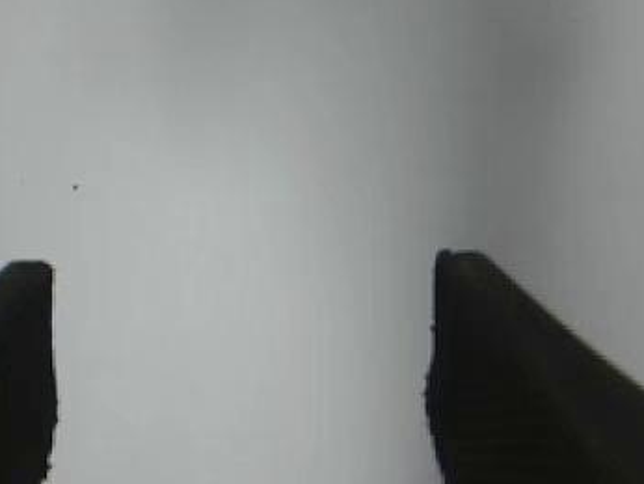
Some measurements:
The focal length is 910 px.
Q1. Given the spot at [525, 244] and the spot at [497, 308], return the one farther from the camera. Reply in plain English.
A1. Given the spot at [525, 244] and the spot at [497, 308], the farther one from the lens is the spot at [525, 244].

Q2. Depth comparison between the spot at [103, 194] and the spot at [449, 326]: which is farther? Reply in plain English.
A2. For the spot at [103, 194] versus the spot at [449, 326], the deeper object is the spot at [103, 194].

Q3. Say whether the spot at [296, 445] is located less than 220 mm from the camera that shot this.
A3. No

